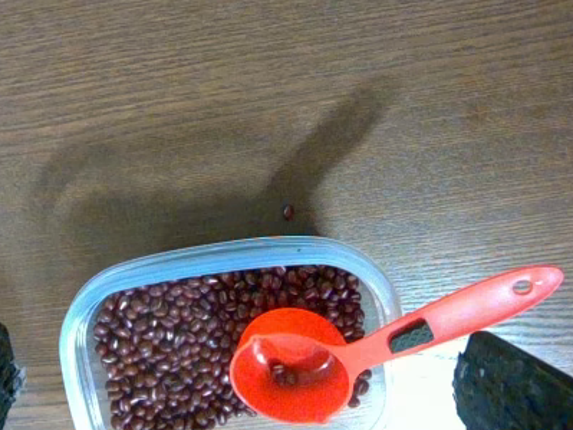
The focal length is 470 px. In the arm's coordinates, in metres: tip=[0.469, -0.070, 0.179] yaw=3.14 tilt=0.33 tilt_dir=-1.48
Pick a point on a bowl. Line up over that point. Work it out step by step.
Bowl: pixel (266, 252)
Spot straight below the gripper: (253, 207)
Offset right in the image: about 0.007 m
Offset up in the image: about -0.009 m
Image right, in the arm's axes = (cos(yaw), sin(yaw)) = (cos(3.14), sin(3.14)) = (-1.000, 0.002)
Image up, in the arm's axes = (-sin(yaw), cos(yaw)) = (-0.002, -1.000)
Move = offset right * image right + offset up * image up = 0.007 * (-1.000, 0.002) + (-0.009) * (-0.002, -1.000) = (-0.007, 0.009) m
Target = tip + move = (0.469, -0.070) + (-0.007, 0.009) = (0.462, -0.061) m
Distance to move = sqrt((-0.007)^2 + 0.009^2) = 0.011 m
Already lined up (within 0.02 m)? 0.011 < 0.02, so yes
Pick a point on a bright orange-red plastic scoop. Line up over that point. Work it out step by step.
Bright orange-red plastic scoop: pixel (289, 338)
Spot straight below the gripper: (253, 207)
Offset right in the image: about 0.019 m
Offset up in the image: about -0.060 m
Image right, in the arm's axes = (cos(yaw), sin(yaw)) = (cos(3.14), sin(3.14)) = (-1.000, 0.002)
Image up, in the arm's axes = (-sin(yaw), cos(yaw)) = (-0.002, -1.000)
Move = offset right * image right + offset up * image up = 0.019 * (-1.000, 0.002) + (-0.060) * (-0.002, -1.000) = (-0.019, 0.060) m
Target = tip + move = (0.469, -0.070) + (-0.019, 0.060) = (0.450, -0.010) m
Distance to move = sqrt((-0.019)^2 + 0.060^2) = 0.063 m
Already lined up (within 0.02 m)? 0.063 >= 0.02, so no
